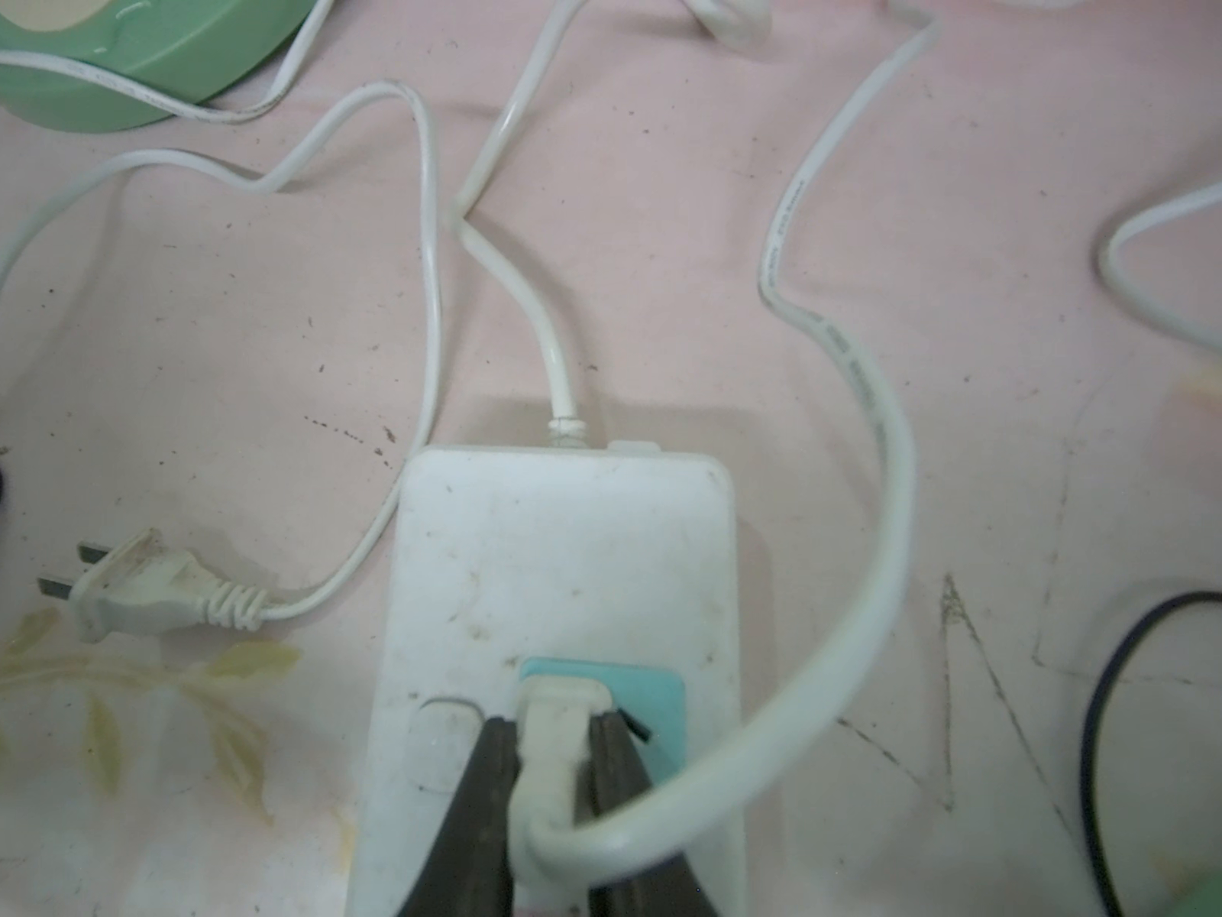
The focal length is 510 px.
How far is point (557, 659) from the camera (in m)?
0.10
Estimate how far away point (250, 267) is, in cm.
18.1
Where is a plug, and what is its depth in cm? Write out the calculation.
Pixel: (143, 590)
Opposite edges: (149, 529), (157, 634)
Span in pixels = √((157 − 149)² + (634 − 529)²) = 105 px
Actual span ≈ 2.9 cm
Depth = focal length × actual span / span in pixels = 510 × 2.9 / 105 = 14.1 cm
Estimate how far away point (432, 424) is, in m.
0.16
